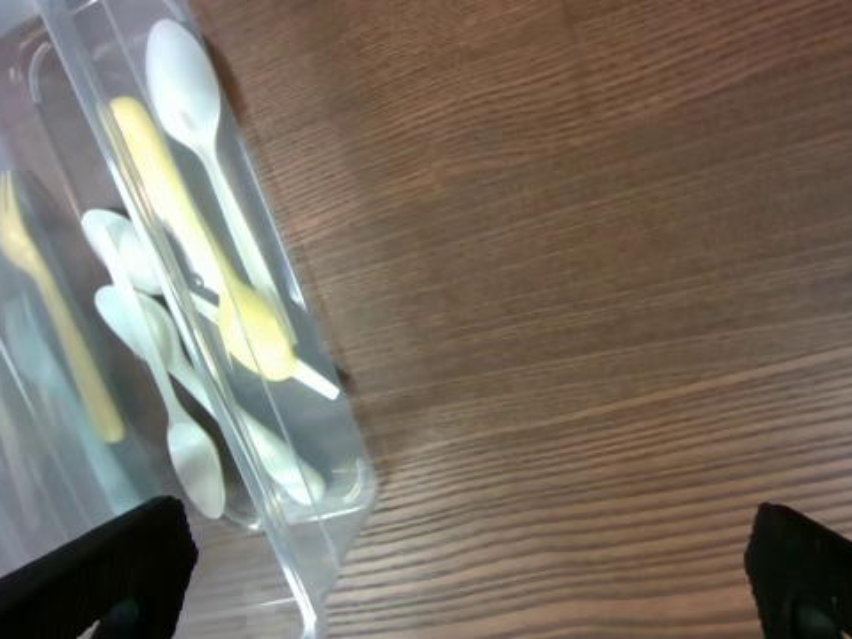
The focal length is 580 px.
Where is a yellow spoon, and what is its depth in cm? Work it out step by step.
Location: (244, 307)
Endpoints: (116, 100), (278, 379)
Span in pixels = √((278 - 116)² + (379 - 100)²) = 323 px
Actual span ≈ 15.7 cm
Depth = focal length × actual span / span in pixels = 580 × 15.7 / 323 = 28.2 cm
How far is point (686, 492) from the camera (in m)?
0.274
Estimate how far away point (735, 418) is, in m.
0.262
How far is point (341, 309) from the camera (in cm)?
29.1
